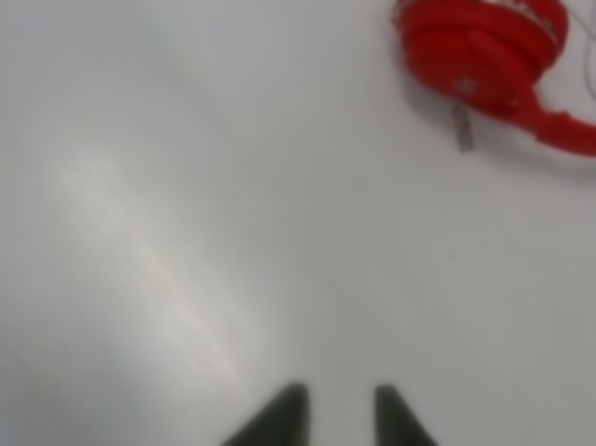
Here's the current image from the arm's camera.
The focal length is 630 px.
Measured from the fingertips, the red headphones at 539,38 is 252 mm away.
